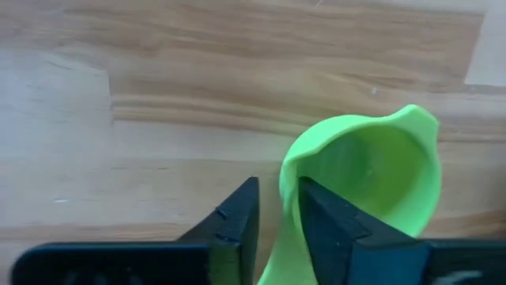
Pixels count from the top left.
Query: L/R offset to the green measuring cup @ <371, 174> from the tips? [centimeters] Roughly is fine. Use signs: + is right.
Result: +5
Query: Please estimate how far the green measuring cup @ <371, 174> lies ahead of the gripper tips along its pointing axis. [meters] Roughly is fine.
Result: 0.02
